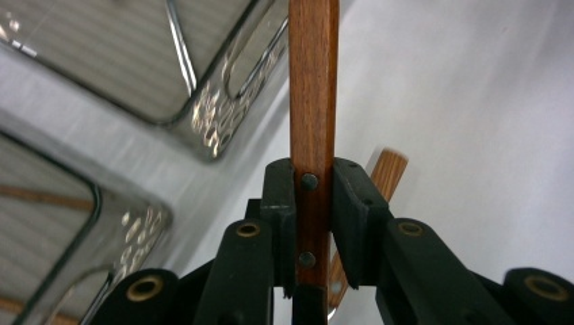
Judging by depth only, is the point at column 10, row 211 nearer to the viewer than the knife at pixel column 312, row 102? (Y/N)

N

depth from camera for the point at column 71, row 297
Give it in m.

It's roughly 0.168 metres from the lens.

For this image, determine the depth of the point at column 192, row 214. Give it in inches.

That's 7.1 inches.

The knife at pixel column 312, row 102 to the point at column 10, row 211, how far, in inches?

My estimate is 8.1 inches.

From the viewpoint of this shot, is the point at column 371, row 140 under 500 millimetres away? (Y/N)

Y

